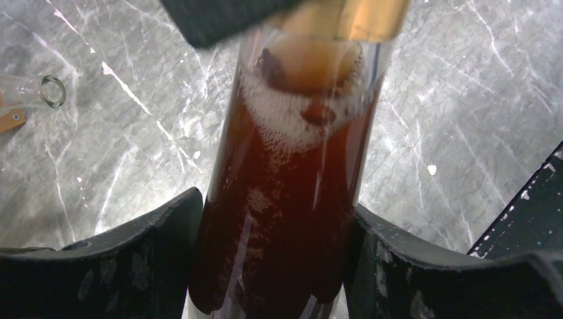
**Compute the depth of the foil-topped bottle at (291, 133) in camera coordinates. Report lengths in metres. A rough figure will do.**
Looks like 0.10 metres.

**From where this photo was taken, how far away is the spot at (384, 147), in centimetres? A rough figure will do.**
Roughly 30 centimetres from the viewpoint.

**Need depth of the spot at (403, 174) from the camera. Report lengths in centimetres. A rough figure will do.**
Depth: 29 centimetres.

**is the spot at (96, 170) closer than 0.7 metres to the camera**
Yes.

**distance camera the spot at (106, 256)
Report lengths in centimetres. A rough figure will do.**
It's roughly 7 centimetres from the lens.

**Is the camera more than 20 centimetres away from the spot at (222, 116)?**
Yes.

